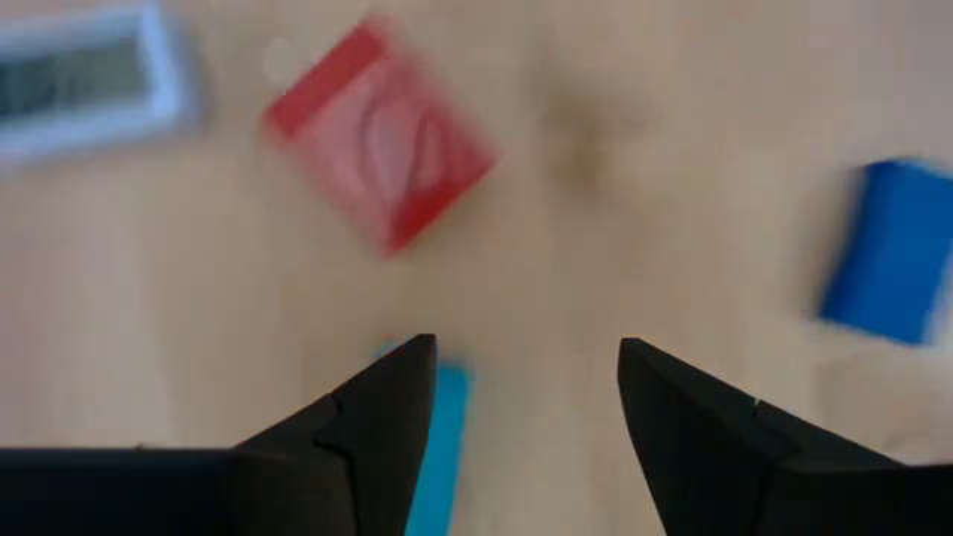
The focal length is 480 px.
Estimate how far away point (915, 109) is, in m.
0.182
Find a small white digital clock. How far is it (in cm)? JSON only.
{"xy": [97, 75], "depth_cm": 14.6}
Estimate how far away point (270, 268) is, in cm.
16.5
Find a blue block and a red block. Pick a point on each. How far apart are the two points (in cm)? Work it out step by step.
Blue block: at (888, 277), depth ≈ 17.0 cm
Red block: at (362, 119), depth ≈ 13.7 cm
Offset across the image ≈ 18.5 cm
Depth offset = 17.0 - 13.7 = 3.3 cm
Total distance = √(offset across the image² + depth offset²) = √(18.5² + 3.3²) = 18.8 cm
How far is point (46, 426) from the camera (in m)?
0.163
